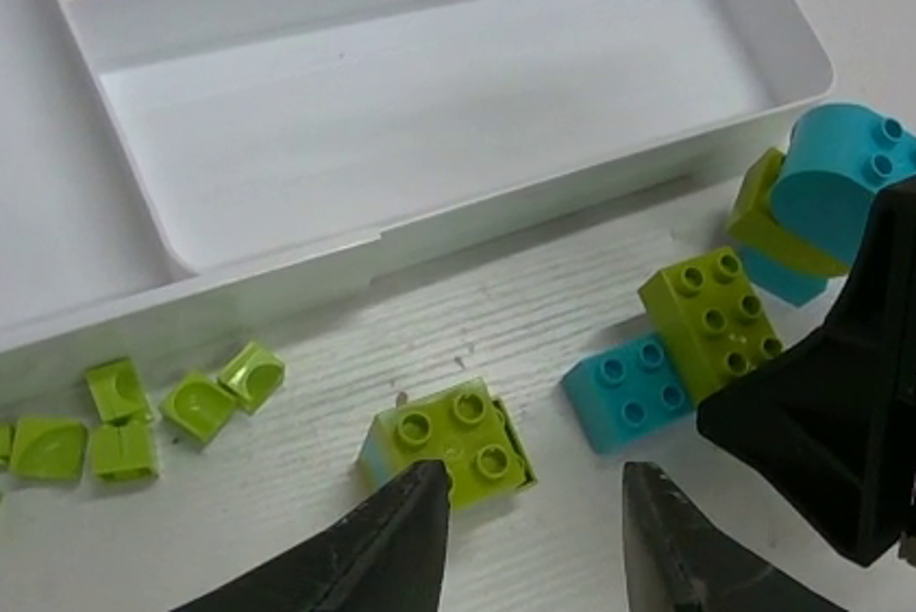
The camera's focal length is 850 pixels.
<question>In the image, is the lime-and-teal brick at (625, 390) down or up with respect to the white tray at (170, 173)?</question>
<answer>down</answer>
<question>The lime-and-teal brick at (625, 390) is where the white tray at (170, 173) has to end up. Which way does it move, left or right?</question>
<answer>right</answer>
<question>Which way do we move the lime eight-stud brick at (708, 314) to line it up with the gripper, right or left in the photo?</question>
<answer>left</answer>
